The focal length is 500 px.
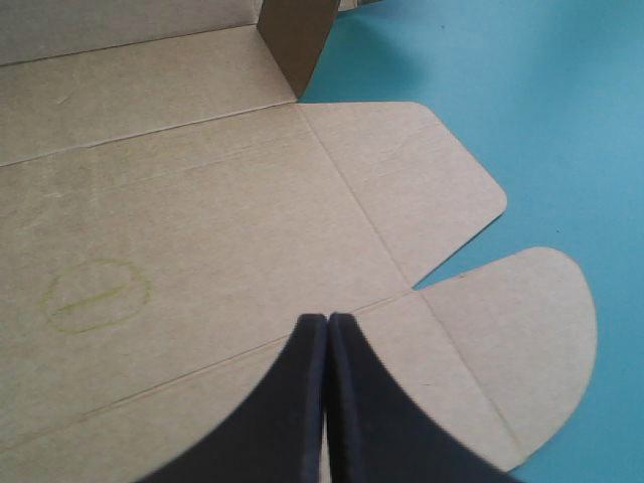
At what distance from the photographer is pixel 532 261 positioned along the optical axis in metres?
0.31

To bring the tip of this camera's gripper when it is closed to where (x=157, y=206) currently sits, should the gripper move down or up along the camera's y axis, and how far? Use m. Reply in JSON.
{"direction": "up", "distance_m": 0.039}

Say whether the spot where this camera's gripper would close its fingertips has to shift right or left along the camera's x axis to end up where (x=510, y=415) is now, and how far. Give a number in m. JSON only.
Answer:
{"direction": "right", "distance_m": 0.092}

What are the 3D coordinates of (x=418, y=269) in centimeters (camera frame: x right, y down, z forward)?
(5.8, 3.1, 29.8)

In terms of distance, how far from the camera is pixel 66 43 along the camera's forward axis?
0.38 metres

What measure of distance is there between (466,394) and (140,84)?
1.035ft

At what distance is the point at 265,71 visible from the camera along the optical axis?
16.04 inches

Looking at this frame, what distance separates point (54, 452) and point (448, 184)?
271 millimetres

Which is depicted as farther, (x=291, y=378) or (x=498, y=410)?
(x=498, y=410)

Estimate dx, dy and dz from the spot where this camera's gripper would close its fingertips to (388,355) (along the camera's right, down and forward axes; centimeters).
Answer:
(3.4, 4.0, 14.0)

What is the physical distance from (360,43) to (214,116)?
0.16m

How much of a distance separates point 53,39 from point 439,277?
326mm

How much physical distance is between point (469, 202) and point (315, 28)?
6.26 inches

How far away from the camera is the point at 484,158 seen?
36.4 centimetres

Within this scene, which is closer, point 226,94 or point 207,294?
point 207,294

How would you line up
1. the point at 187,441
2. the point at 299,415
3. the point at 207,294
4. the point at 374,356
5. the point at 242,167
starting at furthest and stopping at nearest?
the point at 242,167, the point at 207,294, the point at 187,441, the point at 374,356, the point at 299,415

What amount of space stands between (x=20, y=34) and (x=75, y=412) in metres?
0.27

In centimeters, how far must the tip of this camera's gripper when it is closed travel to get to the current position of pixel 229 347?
14.9

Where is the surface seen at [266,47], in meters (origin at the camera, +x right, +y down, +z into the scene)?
(-0.047, -0.146, 0.427)

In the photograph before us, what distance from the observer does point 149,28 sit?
40.4cm

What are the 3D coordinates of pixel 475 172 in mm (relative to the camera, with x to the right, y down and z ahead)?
(109, -32, 353)

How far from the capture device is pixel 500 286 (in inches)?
11.58

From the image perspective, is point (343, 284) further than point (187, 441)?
Yes

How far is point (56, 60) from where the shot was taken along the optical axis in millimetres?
394

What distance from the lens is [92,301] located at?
270 mm

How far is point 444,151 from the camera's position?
1.197ft

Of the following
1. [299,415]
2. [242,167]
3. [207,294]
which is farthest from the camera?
[242,167]
